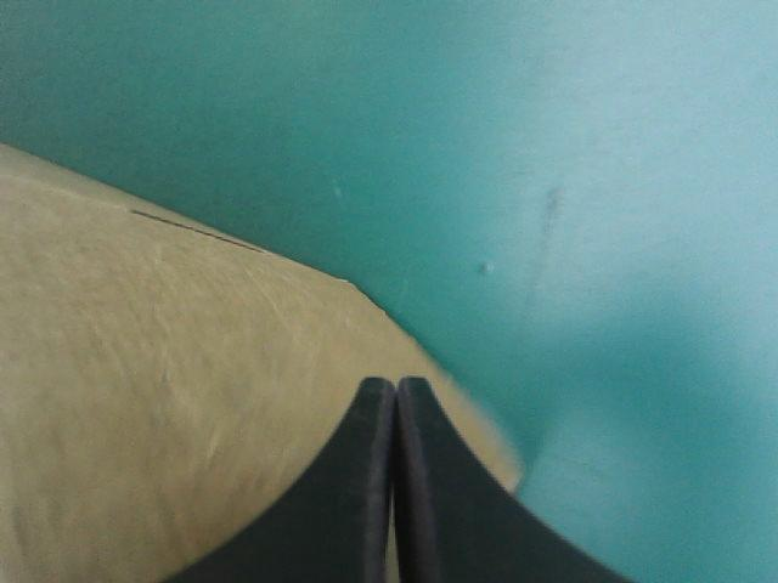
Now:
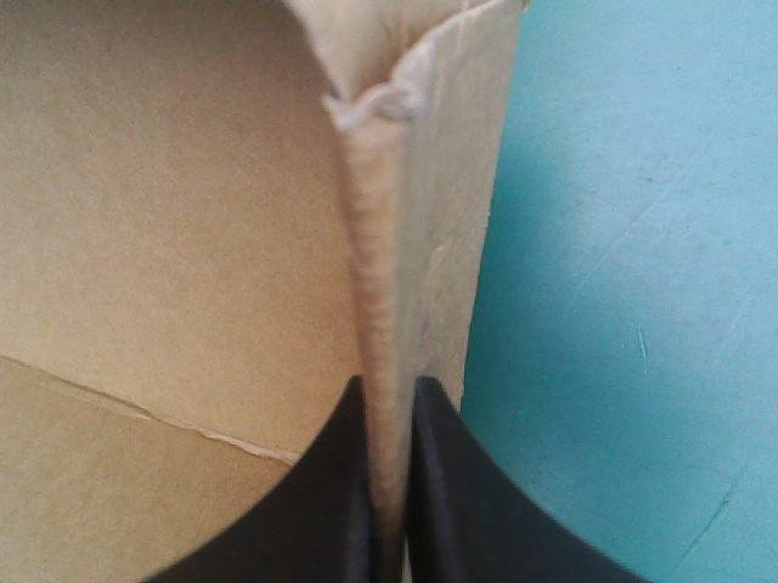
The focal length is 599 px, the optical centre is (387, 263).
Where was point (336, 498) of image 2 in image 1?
on the gripper
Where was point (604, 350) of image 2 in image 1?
[322, 199]
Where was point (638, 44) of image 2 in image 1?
out of view
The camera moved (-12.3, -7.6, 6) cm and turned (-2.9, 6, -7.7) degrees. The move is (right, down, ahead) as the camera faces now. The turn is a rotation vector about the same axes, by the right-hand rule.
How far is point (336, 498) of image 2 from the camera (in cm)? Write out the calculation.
Same point in image 1: it moves with the camera, so can't triangulate
Depth ≈ 7.6 cm
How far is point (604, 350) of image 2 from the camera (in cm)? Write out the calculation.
Same point in image 1: (322, 199)
Lens distortion: small
Without the rotation = (322, 199) rotated by (2.9, -6, 7.7) degrees = (269, 154)
Shift in x = 269 - 604 = -335 px
Pixels from centre = 269 - 387 = -118 px
Depth = (focal length * move right - pixels from centre * move ahead) / shift = (599 * (-12.3) - (-118) * 6) / (-335) = (-7367.7 - (-708)) / (-335) = -6659.7 / (-335) = 19.9 cm
